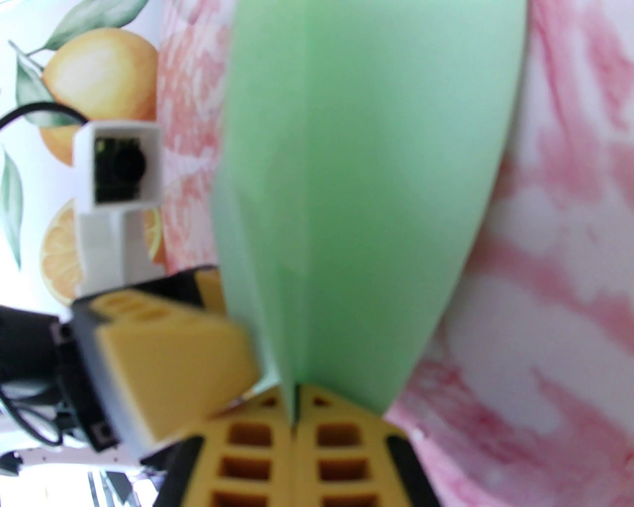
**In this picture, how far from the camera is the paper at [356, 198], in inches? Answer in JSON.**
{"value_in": 3}

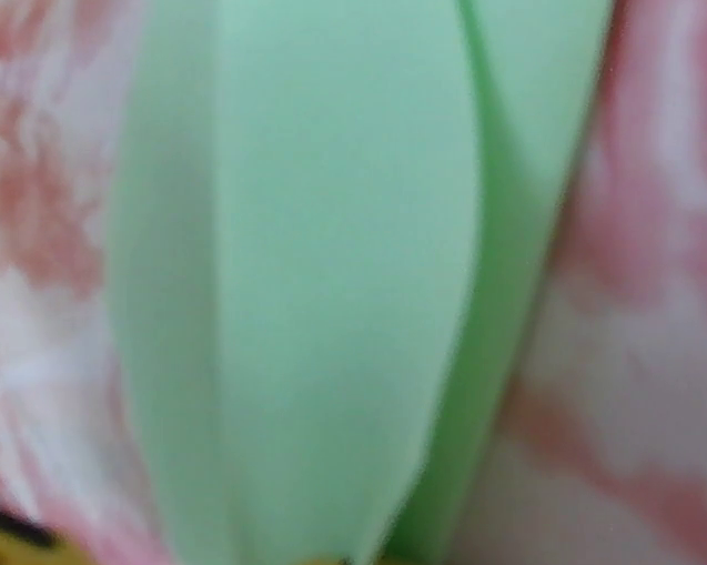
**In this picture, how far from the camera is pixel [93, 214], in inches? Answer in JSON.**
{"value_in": 6}

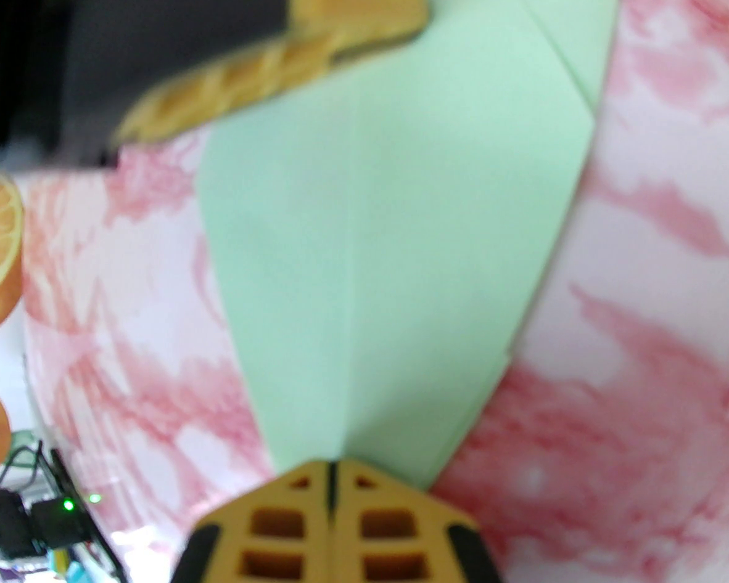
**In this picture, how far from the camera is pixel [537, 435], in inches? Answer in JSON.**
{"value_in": 3}

